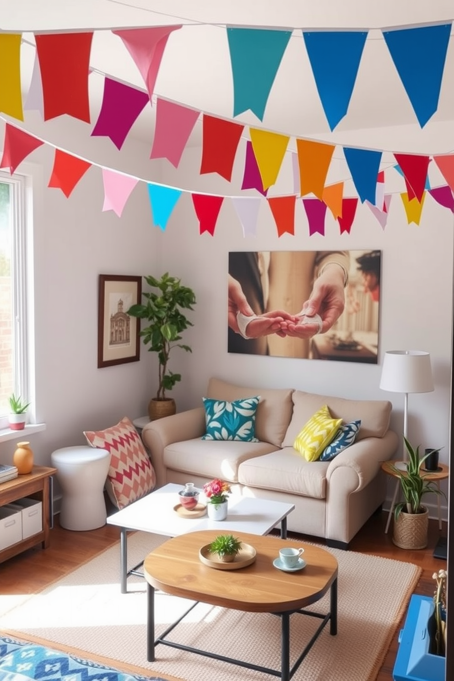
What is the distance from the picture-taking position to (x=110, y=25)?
281 cm

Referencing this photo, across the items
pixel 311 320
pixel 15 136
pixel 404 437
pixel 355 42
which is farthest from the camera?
pixel 311 320

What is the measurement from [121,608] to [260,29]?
265 centimetres

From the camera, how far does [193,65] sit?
328cm

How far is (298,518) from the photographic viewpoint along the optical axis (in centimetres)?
401

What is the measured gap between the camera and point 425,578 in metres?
3.53

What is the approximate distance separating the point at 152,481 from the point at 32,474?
929 mm

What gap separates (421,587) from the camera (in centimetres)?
341

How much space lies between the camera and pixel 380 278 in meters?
4.56

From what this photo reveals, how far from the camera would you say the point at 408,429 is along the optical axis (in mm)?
4547

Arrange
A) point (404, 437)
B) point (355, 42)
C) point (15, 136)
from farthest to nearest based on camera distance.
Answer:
point (404, 437) → point (15, 136) → point (355, 42)

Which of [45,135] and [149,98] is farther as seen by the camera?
[45,135]

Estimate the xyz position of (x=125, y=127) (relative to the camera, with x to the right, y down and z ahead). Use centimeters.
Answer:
(-34, -72, 220)

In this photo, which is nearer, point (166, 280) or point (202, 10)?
point (202, 10)

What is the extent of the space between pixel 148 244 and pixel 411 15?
3.07 metres

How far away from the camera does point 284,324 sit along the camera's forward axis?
493cm

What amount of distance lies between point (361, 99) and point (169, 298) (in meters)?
1.99

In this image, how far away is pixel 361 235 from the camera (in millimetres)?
4633

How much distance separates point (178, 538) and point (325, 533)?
4.11 ft

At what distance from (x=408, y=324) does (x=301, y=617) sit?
7.19ft

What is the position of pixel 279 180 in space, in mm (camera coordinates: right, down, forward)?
(391, -1193, 4836)

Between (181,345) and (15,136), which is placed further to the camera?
(181,345)

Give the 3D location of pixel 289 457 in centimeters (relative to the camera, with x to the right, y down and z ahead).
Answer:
(41, 76, 424)
